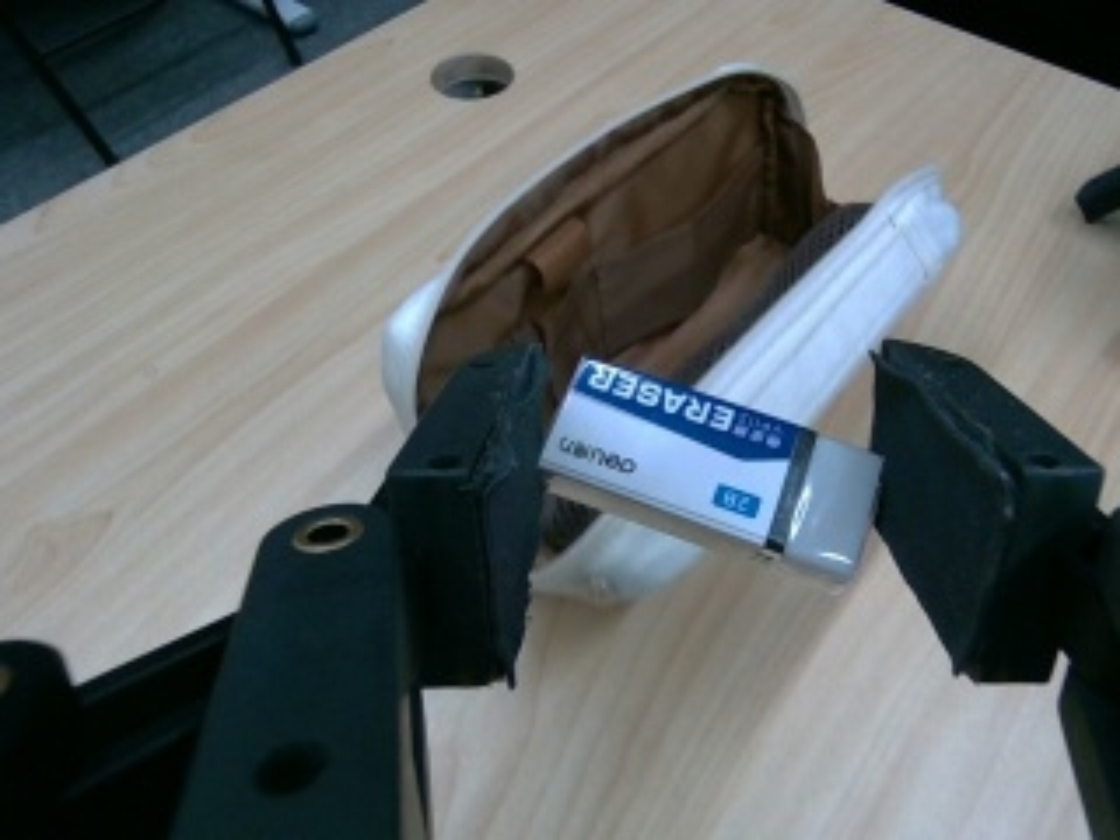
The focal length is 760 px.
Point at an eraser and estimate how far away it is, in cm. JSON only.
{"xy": [705, 467], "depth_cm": 9.0}
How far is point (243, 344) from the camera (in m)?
0.332
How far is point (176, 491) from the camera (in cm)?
29.1
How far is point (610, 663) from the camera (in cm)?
26.1
